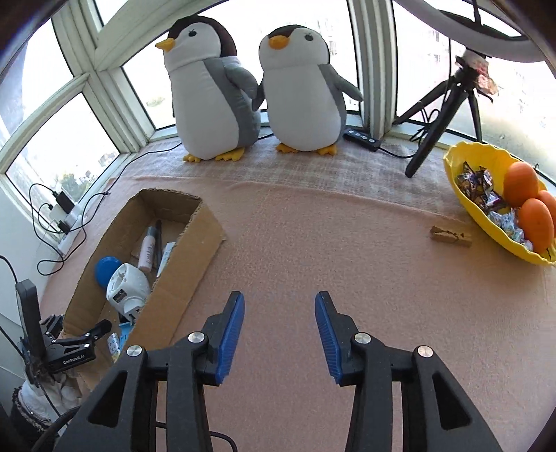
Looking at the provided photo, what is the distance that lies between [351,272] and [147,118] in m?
0.752

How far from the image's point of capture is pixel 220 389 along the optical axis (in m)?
0.168

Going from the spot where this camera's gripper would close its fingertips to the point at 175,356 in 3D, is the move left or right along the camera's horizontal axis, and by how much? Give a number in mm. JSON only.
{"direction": "left", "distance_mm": 39}

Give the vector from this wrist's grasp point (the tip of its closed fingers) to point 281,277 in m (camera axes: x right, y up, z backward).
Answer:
(0.002, -0.002, -0.093)

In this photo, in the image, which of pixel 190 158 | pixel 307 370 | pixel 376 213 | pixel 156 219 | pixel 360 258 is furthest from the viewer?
pixel 190 158

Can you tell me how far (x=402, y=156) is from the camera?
0.921 ft

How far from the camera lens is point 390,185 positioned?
10.30 inches

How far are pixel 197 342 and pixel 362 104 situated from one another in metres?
0.403

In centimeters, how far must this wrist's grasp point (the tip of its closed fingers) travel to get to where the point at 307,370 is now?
8.9

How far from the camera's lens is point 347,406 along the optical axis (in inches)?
5.43

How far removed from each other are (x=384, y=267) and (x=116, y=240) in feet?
1.211

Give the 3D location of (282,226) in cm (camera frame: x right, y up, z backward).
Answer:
(0.4, 1.8, -26.0)

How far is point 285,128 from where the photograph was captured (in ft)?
0.988

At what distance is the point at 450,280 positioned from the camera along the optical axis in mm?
172

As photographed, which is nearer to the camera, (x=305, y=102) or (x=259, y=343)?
(x=259, y=343)

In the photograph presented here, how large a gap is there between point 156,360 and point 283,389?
138 millimetres

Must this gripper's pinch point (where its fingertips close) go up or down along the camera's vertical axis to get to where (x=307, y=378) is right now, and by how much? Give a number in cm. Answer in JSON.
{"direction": "down", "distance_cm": 8.4}

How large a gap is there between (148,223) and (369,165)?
36.8 cm

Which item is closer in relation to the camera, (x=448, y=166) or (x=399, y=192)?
(x=448, y=166)

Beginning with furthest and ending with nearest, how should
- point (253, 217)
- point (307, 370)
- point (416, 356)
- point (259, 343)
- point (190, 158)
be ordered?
1. point (190, 158)
2. point (253, 217)
3. point (259, 343)
4. point (307, 370)
5. point (416, 356)

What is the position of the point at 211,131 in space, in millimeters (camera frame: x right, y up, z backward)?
(-120, 196, -336)

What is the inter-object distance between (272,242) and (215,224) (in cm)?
7.0

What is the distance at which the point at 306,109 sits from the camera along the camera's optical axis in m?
0.263

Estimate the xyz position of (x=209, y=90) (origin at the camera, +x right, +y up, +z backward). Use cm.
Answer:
(-11.4, 24.9, -27.6)

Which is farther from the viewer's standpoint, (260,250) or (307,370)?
(260,250)

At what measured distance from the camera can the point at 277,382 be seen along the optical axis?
6.45 inches

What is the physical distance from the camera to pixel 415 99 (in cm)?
26.0
